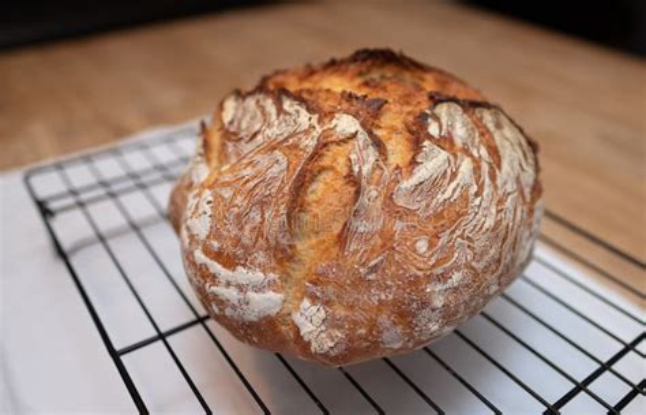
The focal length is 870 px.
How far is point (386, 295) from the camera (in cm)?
47.0
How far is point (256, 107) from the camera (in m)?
0.549
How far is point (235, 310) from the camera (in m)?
0.485
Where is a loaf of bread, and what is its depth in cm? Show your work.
Position in the image: (355, 208)
Endpoints: (180, 238), (537, 175)
Apparent span = √((537 - 180)² + (238 - 175)²) = 363 px
True span ≈ 20.5 cm
Distance = focal length × true span / apparent span = 870 × 20.5 / 363 = 49.1 cm
